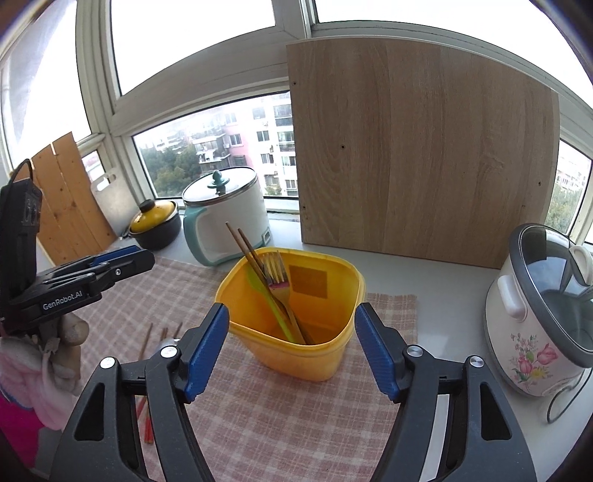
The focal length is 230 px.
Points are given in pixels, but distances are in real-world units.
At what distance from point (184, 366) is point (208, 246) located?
0.38 meters

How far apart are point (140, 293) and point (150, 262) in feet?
1.16

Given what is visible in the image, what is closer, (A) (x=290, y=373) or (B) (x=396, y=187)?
(A) (x=290, y=373)

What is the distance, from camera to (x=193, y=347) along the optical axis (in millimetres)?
78

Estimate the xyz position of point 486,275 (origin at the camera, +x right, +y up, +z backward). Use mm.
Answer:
(394, -58, -338)

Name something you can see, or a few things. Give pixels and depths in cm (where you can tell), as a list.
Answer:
- wooden board (419, 156): 31.5 cm
- floral rice cooker (537, 319)
- yellow-lidded black pot (156, 224): 51.1 cm
- fork (276, 271): 26.1 cm
- pale table (437, 267): 38.3 cm
- pink checked cloth (267, 415): 23.4 cm

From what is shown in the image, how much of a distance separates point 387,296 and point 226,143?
1.758 feet

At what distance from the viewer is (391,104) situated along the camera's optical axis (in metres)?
0.29

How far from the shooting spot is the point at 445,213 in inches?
13.52

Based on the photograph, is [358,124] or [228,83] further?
[228,83]

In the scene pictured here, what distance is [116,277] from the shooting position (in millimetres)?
139

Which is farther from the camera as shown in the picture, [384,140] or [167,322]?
[167,322]

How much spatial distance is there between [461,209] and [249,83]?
472 millimetres

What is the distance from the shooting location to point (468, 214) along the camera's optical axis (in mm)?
323

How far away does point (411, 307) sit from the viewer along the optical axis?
0.32 meters

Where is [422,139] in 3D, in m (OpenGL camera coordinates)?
(0.211, 0.175, -0.298)

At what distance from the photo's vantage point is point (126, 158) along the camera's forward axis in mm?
624

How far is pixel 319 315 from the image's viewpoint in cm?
31.6
